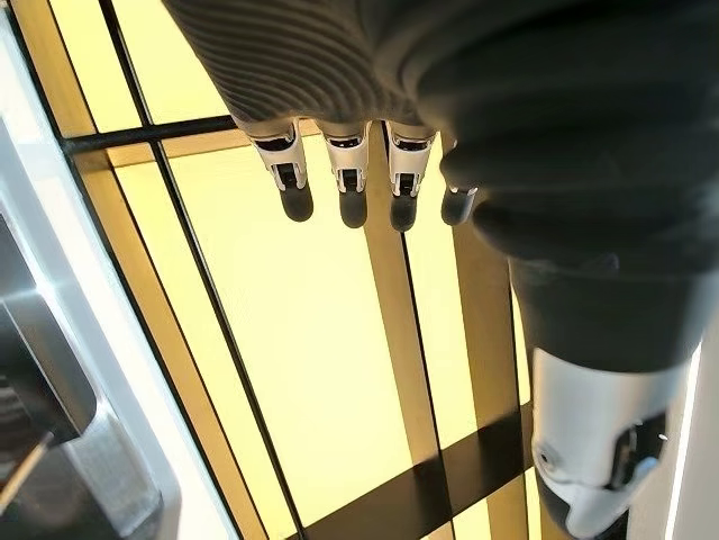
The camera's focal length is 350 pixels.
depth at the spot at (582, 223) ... 6 cm
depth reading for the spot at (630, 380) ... 7 cm
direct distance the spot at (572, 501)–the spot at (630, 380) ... 4 cm
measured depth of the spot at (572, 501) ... 8 cm
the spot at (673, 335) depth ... 6 cm
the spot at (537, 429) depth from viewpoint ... 9 cm
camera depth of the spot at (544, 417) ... 8 cm
